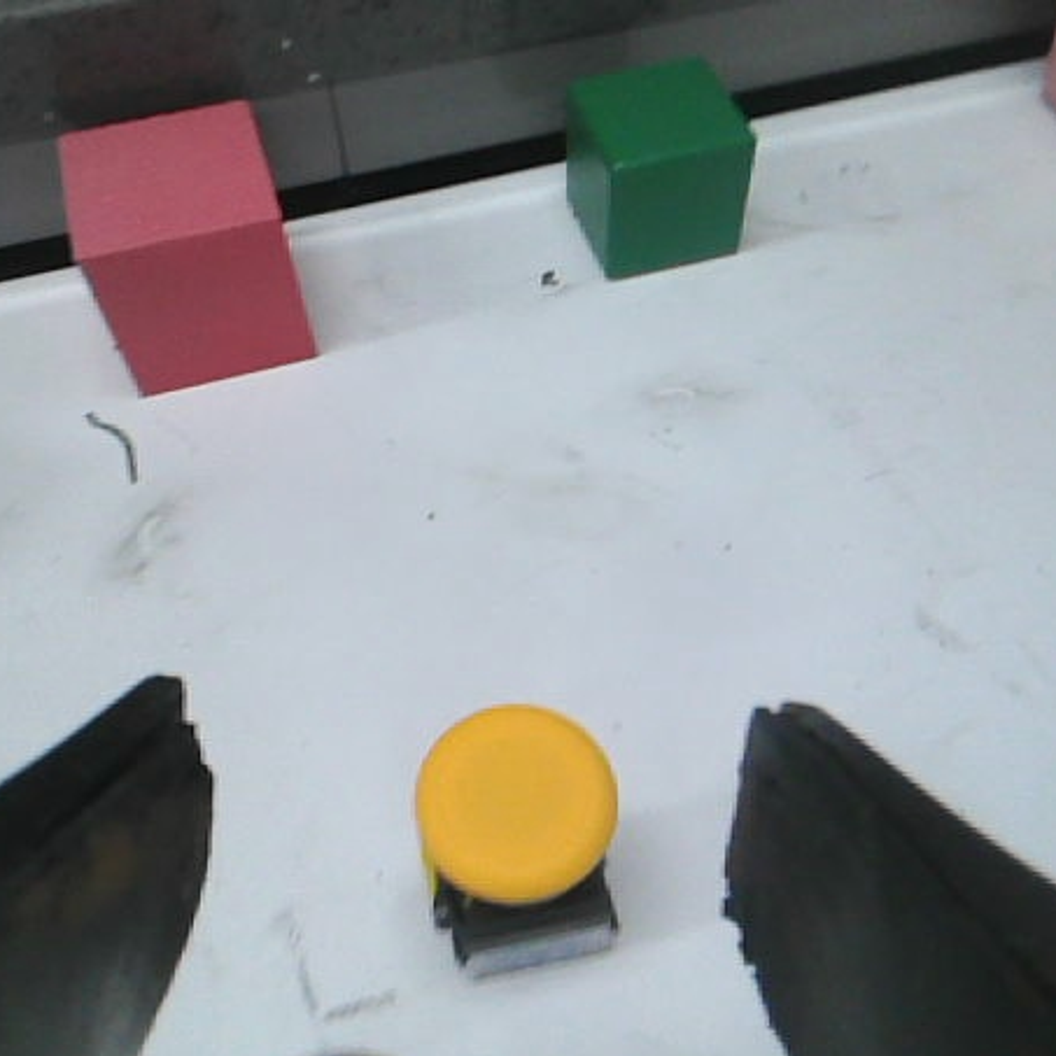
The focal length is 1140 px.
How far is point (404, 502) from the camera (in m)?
0.344
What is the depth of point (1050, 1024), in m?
0.068
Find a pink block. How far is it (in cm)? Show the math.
Pixel: (173, 208)
Opposite edges: (149, 120), (214, 378)
Apparent span = sqrt((214 - 149)^2 + (378 - 120)^2) = 266 px
Physical span ≈ 8.1 cm
Depth = focal length * physical span / apparent span = 1140 * 8.1 / 266 = 34.7 cm
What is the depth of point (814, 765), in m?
0.099
